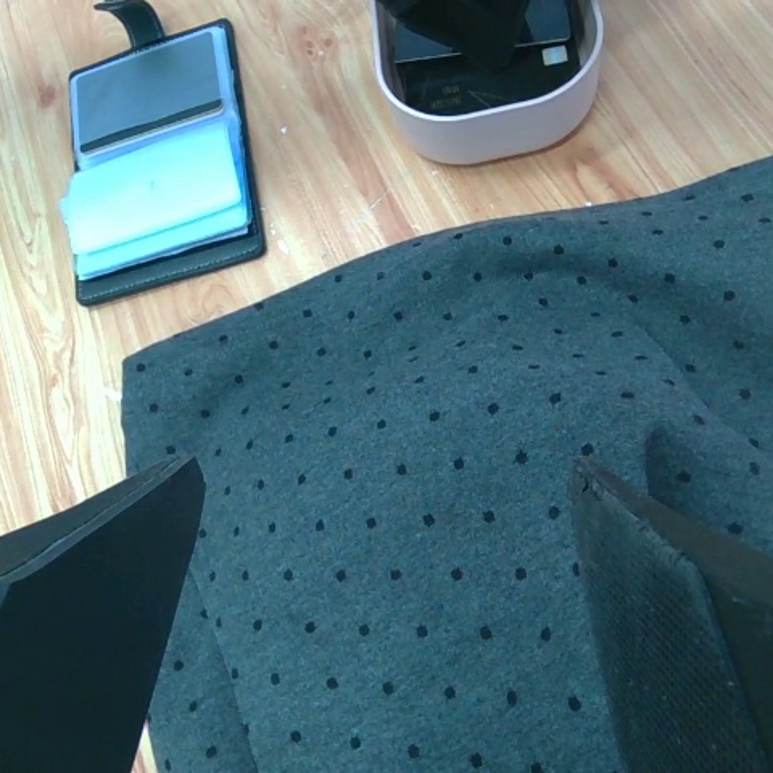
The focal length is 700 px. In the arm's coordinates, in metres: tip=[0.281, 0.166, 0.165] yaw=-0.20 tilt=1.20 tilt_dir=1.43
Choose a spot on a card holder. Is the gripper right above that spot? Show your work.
Card holder: pixel (176, 111)
Where the gripper would land: (435, 527)
Offset right in the picture: about -0.145 m
Offset up in the picture: about 0.231 m
Picture right, in the arm's axes = (cos(yaw), sin(yaw)) = (cos(-0.20), sin(-0.20)) = (0.980, -0.199)
Picture up, in the arm's axes = (-sin(yaw), cos(yaw)) = (0.199, 0.980)
Move = offset right * picture right + offset up * picture up = -0.145 * (0.980, -0.199) + 0.231 * (0.199, 0.980) = (-0.096, 0.255) m
New position = tip + move = (0.281, 0.166) + (-0.096, 0.255) = (0.185, 0.421) m
Length of the move = sqrt((-0.096)^2 + 0.255^2) = 0.272 m
Lined up (within 0.02 m)? 0.272 >= 0.02, so no
